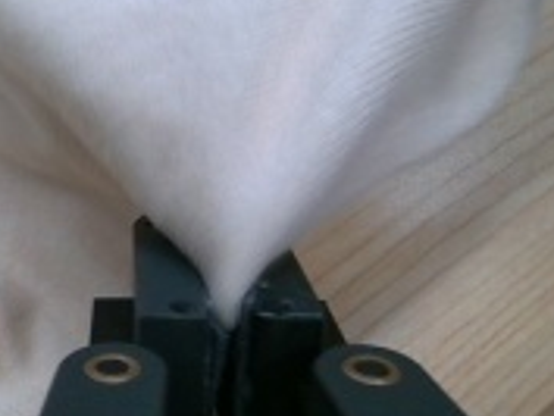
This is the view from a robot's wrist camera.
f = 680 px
### Looking at this photo, is the spot at pixel [195, 10] or the spot at pixel [452, 364] farther from where the picture was taken?
The spot at pixel [452, 364].

### Looking at this photo, is the sock located at [220, 82] or the spot at pixel [330, 239] farther from where the picture was taken?
The spot at pixel [330, 239].

### Looking at this photo, is the spot at pixel [352, 355] or the spot at pixel [35, 286] farther from where the picture was taken?
The spot at pixel [35, 286].

### Say the depth of the spot at pixel [302, 204].
~0.086m.

